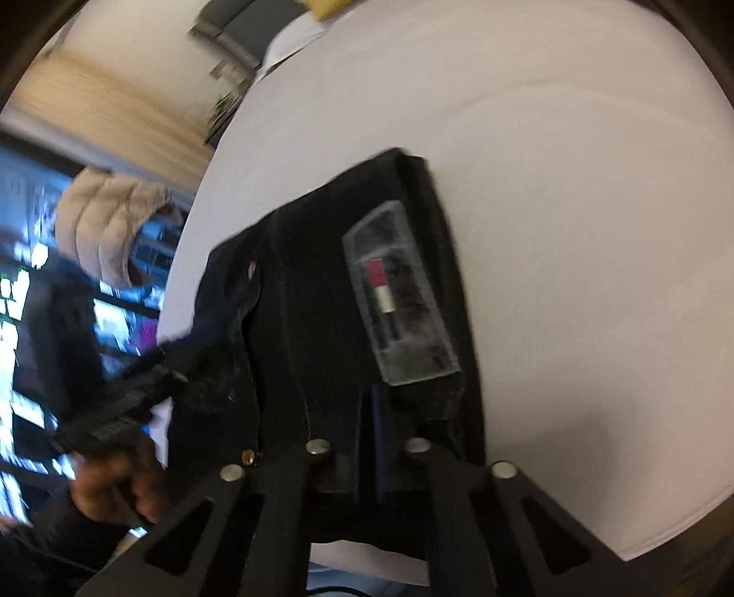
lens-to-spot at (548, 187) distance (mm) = 119
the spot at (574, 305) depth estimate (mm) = 102
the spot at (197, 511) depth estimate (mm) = 48
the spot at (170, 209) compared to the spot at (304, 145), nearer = spot at (304, 145)
